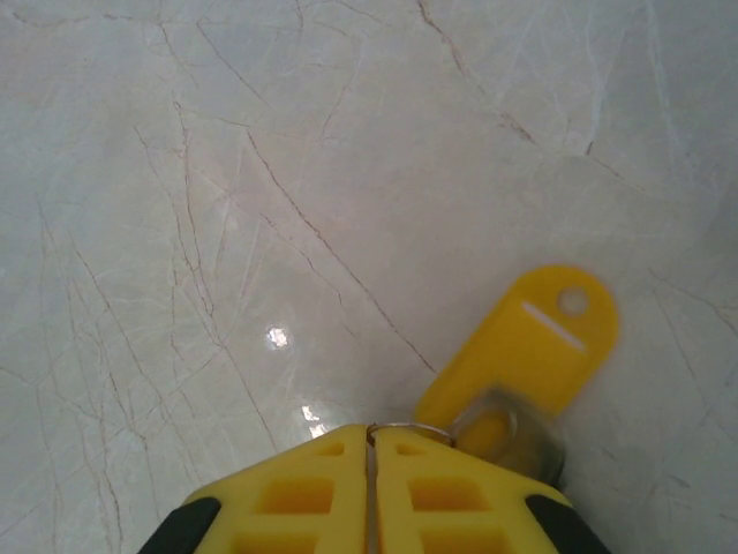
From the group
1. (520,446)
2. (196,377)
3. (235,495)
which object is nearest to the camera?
(235,495)

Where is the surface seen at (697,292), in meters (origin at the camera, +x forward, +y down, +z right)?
(0.083, 0.003, 0.062)

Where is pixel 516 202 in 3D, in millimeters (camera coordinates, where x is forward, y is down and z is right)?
(95, -16, 32)

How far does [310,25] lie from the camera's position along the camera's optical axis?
0.116 m

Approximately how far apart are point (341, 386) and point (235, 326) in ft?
0.102

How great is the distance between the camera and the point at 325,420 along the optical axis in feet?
0.335

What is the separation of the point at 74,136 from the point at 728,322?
17.2 centimetres

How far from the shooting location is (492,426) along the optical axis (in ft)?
0.296

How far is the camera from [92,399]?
4.83 inches

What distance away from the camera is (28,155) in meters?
0.143

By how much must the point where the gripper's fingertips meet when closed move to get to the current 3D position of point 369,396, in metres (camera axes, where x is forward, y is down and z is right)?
(0.007, -0.009, 0.000)

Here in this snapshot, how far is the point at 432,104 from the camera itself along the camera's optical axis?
0.104 metres

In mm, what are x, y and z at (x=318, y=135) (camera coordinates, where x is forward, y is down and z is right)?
(112, -35, -11)

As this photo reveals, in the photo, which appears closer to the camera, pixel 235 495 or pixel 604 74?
pixel 235 495

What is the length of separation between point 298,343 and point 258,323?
0.012 meters

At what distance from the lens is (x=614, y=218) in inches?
3.51

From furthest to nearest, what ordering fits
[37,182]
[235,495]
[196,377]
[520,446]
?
1. [37,182]
2. [196,377]
3. [520,446]
4. [235,495]

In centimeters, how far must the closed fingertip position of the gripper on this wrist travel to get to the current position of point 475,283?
4.1

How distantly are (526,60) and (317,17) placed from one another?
54mm

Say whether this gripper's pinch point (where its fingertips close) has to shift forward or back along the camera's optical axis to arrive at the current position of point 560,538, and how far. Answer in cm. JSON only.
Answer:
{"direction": "back", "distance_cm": 3.9}

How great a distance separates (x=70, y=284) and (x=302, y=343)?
7.6 centimetres

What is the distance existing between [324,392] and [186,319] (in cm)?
4.2

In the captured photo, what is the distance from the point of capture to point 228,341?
11.2 cm

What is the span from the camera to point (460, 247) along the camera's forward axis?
98 mm

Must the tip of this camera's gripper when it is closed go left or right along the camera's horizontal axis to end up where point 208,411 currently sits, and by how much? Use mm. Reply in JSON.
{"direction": "left", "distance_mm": 40}

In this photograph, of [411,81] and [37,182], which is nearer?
[411,81]

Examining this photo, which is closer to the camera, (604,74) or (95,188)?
(604,74)
